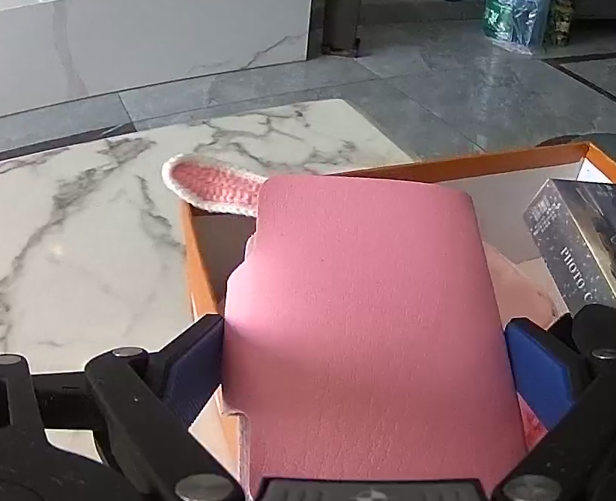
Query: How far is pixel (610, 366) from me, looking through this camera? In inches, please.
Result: 3.6 inches
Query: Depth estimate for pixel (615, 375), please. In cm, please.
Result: 8.7 centimeters
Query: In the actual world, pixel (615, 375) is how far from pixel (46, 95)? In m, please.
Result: 1.588 meters
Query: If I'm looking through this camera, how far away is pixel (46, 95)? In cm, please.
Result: 139.5 centimeters
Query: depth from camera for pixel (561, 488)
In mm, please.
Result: 60 millimeters
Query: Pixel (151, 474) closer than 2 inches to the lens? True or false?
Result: False
